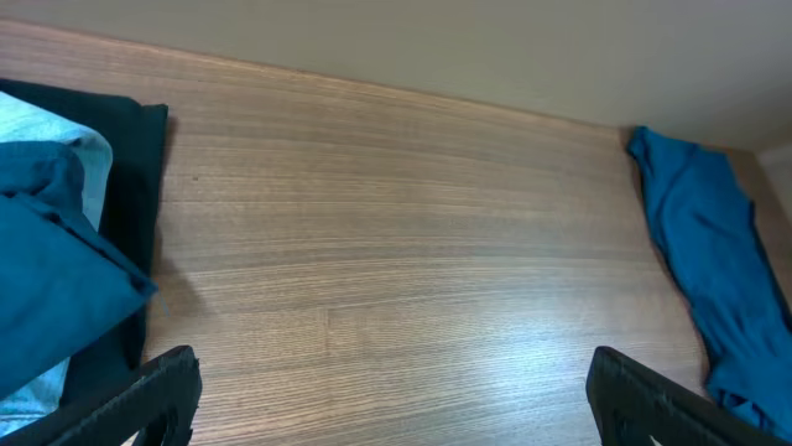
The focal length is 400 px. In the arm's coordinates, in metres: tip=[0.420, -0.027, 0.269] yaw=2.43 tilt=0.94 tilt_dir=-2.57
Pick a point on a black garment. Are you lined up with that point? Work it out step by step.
Black garment: at (130, 123)
Spot straight below the gripper: (272, 396)
Offset right in the picture ~ -0.156 m
Offset up in the picture ~ 0.222 m
Picture right, in the arm's axes = (cos(yaw), sin(yaw)) = (cos(2.43), sin(2.43)) = (-0.757, 0.653)
Picture up, in the arm's axes = (-sin(yaw), cos(yaw)) = (-0.653, -0.757)
Move = offset right * picture right + offset up * picture up = -0.156 * (-0.757, 0.653) + 0.222 * (-0.653, -0.757) = (-0.027, -0.270) m
Target = tip + move = (0.420, -0.027) + (-0.027, -0.270) = (0.393, -0.297) m
Length of the move = sqrt((-0.027)**2 + (-0.270)**2) = 0.271 m
Lined up (within 0.02 m)? 0.271 >= 0.02, so no
